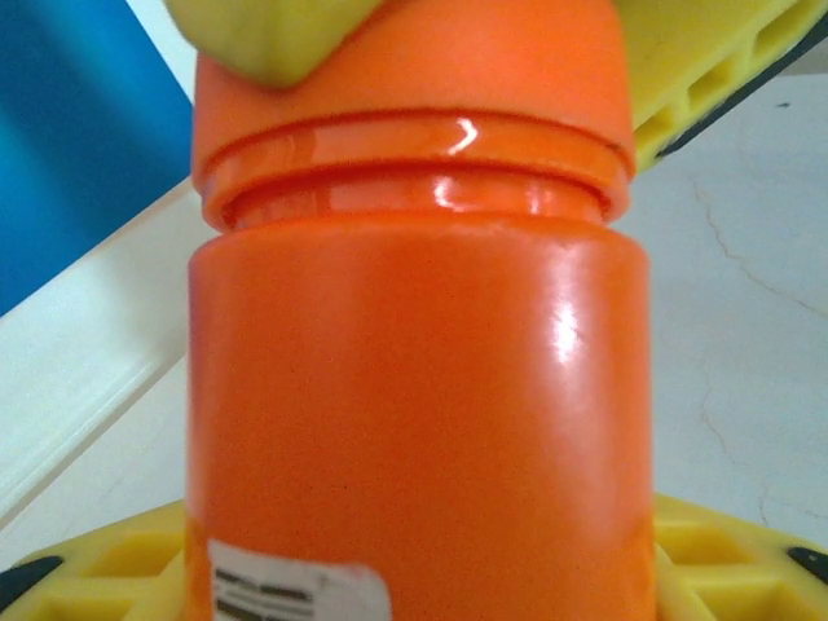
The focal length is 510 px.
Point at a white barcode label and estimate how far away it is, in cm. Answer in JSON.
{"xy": [256, 588], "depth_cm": 5.2}
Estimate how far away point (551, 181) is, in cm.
5.5
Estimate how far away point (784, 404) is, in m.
0.276
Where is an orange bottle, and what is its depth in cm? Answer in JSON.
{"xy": [421, 369], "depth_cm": 4.9}
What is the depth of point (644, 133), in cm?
8.2
